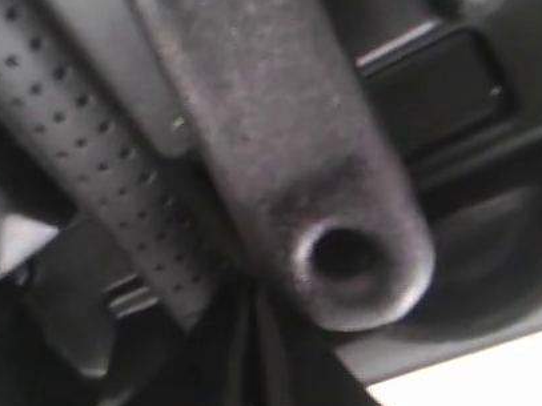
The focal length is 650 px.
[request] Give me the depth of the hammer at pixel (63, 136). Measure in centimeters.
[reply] About 11.0 cm.
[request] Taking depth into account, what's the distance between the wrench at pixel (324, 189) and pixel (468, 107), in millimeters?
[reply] About 43 mm.
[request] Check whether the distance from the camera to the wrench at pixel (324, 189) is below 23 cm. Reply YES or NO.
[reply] YES.
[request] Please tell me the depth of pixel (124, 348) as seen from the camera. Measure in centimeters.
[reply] About 15.3 cm.
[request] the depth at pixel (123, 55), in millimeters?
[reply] About 100 mm.
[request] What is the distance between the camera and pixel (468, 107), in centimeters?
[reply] About 12.2 cm.
